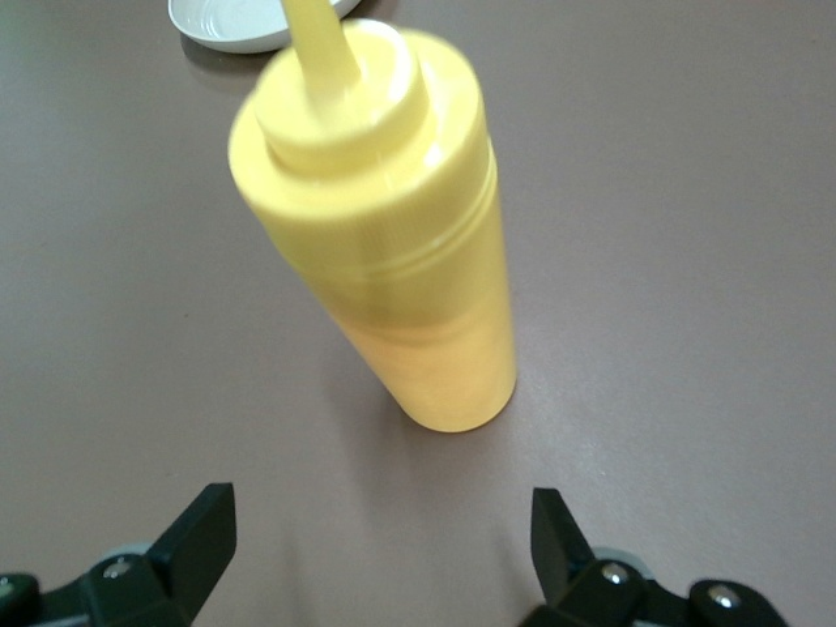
Q: Toward the cream-white plate at x=244, y=26: does the yellow squeeze bottle go closer to the camera or farther from the camera?
a) farther
b) closer
A: a)
Q: Tell me if the fingertips are on the left or right side of the cream-white plate at x=244, y=26 as seen in the image.
a) right
b) left
A: a)
Q: Picture-wise, is the cream-white plate at x=244, y=26 up or down from the yellow squeeze bottle?
a) up
b) down
A: a)
